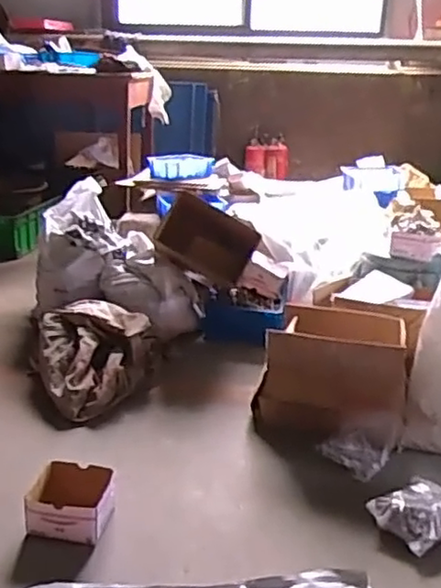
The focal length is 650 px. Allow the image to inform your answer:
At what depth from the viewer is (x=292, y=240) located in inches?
100.83

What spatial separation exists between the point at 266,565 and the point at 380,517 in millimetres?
281

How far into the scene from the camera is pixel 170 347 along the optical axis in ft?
7.982

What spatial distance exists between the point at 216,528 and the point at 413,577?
1.296 feet

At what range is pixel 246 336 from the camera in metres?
2.453

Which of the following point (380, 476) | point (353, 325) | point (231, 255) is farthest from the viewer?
point (231, 255)

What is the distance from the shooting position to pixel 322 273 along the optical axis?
2.481 meters

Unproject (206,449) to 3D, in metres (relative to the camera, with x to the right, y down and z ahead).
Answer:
(-0.036, 0.401, 1.713)

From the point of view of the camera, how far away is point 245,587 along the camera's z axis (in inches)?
49.39

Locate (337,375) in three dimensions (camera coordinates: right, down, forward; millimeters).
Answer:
(301, 208, 1718)

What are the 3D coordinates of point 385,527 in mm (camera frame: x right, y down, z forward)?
(344, 488, 1416)

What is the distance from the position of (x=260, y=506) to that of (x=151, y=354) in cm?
74.5

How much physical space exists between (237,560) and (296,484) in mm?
311

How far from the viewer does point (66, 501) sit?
1.336 meters

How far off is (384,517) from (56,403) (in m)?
0.928

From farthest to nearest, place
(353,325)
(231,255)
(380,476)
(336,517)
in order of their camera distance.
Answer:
(231,255) → (353,325) → (380,476) → (336,517)

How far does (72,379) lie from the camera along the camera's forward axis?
1.885 metres

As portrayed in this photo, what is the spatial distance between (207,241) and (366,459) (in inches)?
41.05

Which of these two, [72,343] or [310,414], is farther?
[72,343]

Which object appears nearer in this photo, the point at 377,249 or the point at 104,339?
the point at 104,339

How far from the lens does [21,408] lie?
185.4 centimetres

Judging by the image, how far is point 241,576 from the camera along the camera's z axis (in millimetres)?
1281
